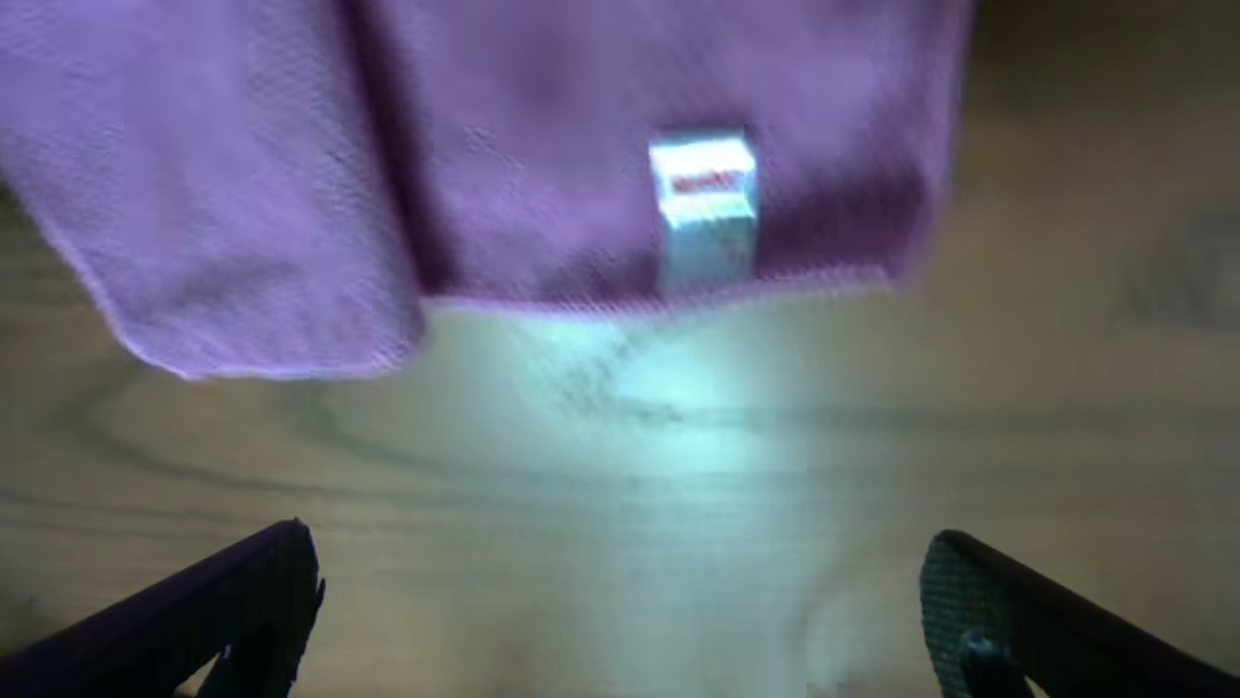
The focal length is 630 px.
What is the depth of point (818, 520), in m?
0.19
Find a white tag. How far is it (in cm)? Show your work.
Position in the image: (702, 194)
Edge pixels: (700, 128), (714, 285)
Size in pixels = sqrt((714 - 700)^2 + (285 - 128)^2) = 158 px
Physical size ≈ 3.6 cm
Depth = focal length * physical size / size in pixels = 630 * 3.6 / 158 = 14.4 cm
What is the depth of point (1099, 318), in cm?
14.5
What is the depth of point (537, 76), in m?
0.14
